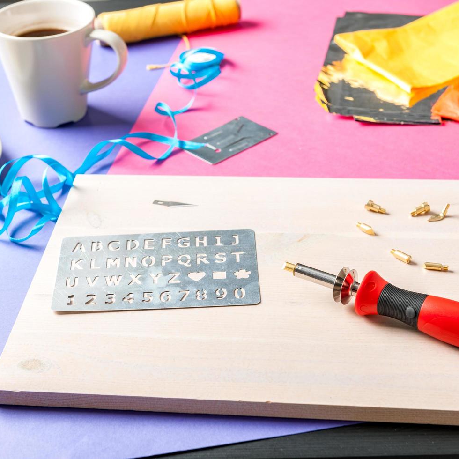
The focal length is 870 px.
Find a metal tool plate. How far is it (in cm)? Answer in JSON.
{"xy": [157, 270], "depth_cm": 50.0}
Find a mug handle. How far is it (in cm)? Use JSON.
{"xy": [119, 54], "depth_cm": 64.5}
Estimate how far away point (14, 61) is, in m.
0.613
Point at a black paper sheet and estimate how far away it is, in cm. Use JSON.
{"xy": [362, 95], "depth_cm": 66.3}
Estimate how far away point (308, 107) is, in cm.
66.3
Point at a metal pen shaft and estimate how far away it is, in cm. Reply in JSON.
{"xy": [311, 274], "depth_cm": 47.1}
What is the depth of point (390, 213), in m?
0.530
